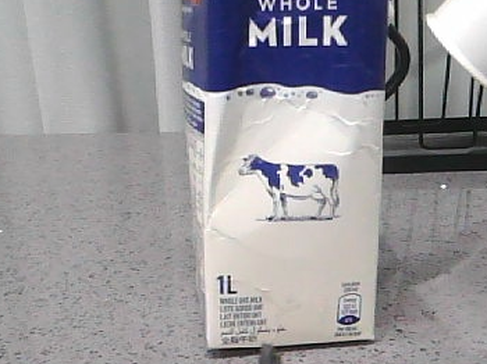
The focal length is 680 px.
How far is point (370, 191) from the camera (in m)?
0.269
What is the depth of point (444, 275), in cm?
36.7
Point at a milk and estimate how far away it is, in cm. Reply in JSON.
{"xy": [283, 36], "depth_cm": 24.6}
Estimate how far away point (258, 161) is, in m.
0.262
